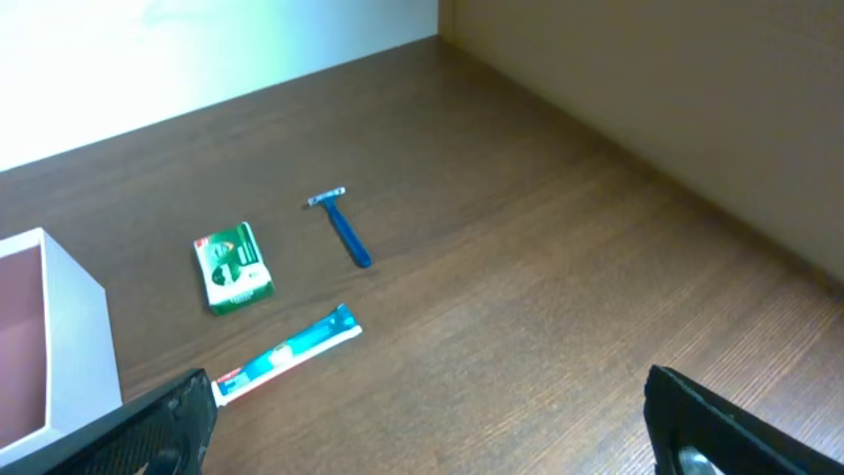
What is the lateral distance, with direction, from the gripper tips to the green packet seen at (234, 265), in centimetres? I need to move sideways to line up with the green packet seen at (234, 265), and the move is 17.9 centimetres left.
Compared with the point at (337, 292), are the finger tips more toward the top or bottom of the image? The finger tips are nearer the bottom of the image than the point at (337, 292).
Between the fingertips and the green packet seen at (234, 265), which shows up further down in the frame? The fingertips are further down in the frame.
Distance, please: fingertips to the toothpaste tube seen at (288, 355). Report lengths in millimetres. Measured at the fingertips, my distance to the toothpaste tube seen at (288, 355) is 293 millimetres.
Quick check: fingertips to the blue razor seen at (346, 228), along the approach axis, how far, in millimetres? Measured along the approach axis, the fingertips are short of the blue razor seen at (346, 228) by 356 millimetres.
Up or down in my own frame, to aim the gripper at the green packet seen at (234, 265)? For pointing at the green packet seen at (234, 265), the required vertical shift in gripper coordinates is down.
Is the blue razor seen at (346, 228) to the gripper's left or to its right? For alignment with the blue razor seen at (346, 228), the direction of travel is left.
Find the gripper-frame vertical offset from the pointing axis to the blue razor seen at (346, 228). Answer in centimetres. The up/down move of the end effector in its own frame that lines it up with the blue razor seen at (346, 228) is 11.5 centimetres down.
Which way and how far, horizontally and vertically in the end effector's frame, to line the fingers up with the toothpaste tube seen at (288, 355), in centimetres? The sideways and vertical offset from the gripper's axis to the toothpaste tube seen at (288, 355) is 11.1 centimetres left and 16.9 centimetres down.
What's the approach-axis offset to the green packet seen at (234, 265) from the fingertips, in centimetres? Measured along the approach axis, the fingertips are short of the green packet seen at (234, 265) by 28.7 centimetres.
